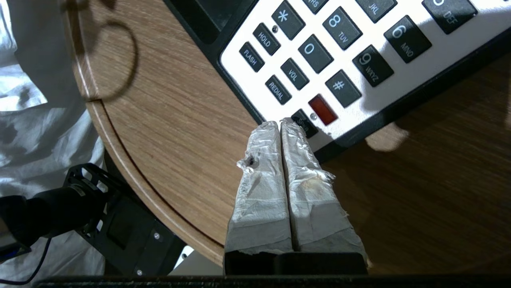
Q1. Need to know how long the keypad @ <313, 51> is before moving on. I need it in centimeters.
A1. Approx. 1.5 centimeters

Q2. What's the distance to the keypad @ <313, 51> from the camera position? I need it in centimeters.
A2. Approx. 11.6 centimeters

